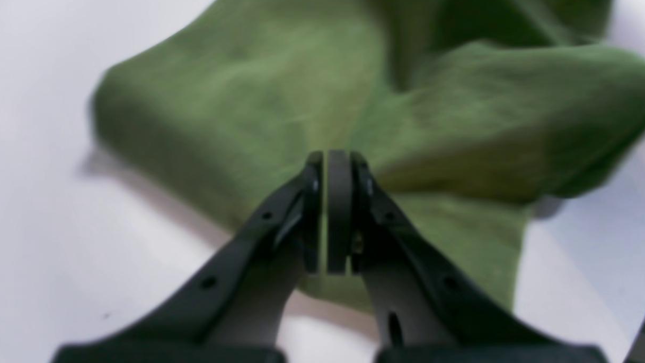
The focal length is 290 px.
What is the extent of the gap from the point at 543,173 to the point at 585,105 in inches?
1.42

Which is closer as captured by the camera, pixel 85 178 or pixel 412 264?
pixel 412 264

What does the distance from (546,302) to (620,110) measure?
10.9 centimetres

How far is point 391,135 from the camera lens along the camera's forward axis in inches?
6.01

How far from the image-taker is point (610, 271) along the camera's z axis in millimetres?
163

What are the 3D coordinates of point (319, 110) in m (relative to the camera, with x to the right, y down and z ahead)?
(-0.001, -0.038, 0.155)

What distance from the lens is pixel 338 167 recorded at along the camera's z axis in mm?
97

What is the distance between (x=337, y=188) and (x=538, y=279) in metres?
0.151

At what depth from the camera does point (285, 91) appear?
0.503 ft

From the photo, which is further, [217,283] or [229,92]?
[229,92]

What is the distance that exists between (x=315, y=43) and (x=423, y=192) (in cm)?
10.3

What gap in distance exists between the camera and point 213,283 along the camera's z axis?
0.063m

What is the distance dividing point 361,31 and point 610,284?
0.212m

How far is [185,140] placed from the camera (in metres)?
0.131

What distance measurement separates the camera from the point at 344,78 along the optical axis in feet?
0.531

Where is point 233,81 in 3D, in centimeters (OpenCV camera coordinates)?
(-4.4, -5.0, 14.7)

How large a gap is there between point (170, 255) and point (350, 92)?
0.437 feet

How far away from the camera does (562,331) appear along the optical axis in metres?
0.158

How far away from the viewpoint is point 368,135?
15.5cm

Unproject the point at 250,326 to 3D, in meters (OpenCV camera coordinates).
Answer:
(-0.017, 0.034, 0.067)

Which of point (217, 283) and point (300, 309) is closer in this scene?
point (217, 283)
